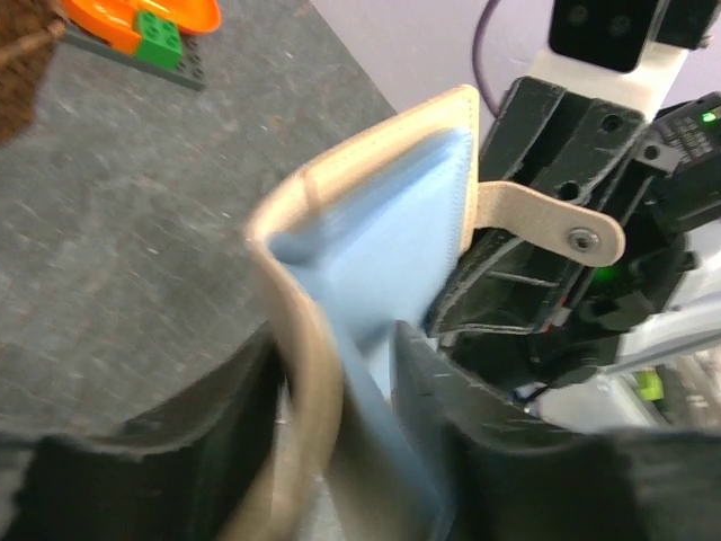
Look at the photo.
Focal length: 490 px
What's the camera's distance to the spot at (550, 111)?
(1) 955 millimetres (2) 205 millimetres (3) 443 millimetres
2

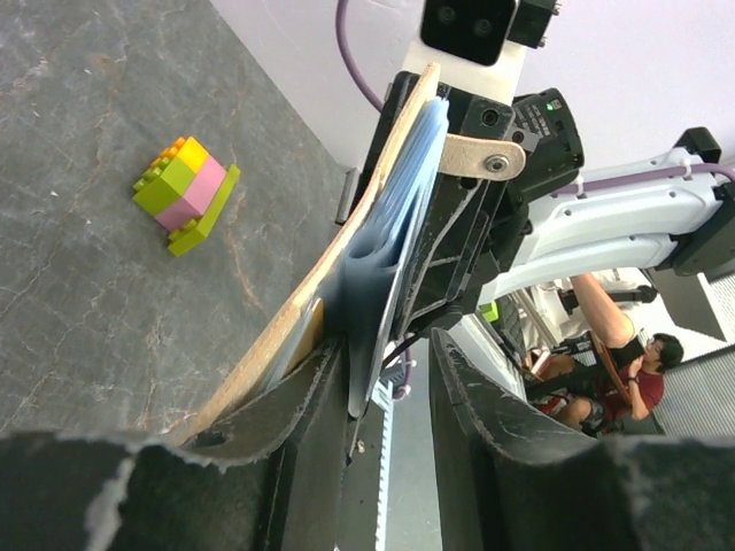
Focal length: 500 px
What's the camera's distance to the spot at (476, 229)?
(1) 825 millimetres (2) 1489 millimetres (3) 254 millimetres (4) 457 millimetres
3

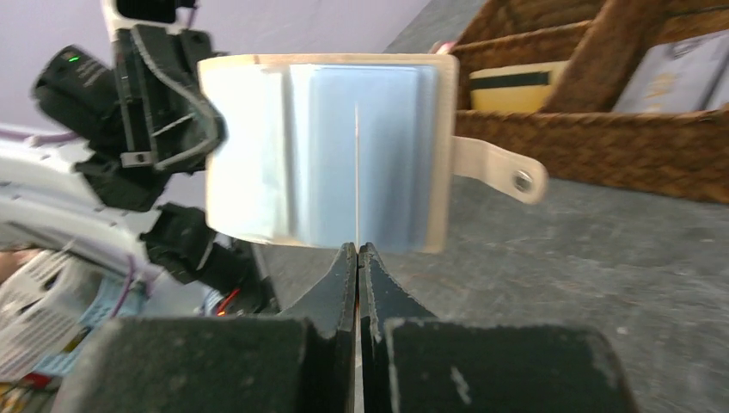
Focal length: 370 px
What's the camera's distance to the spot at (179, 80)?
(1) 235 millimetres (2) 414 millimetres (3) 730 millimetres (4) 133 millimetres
1

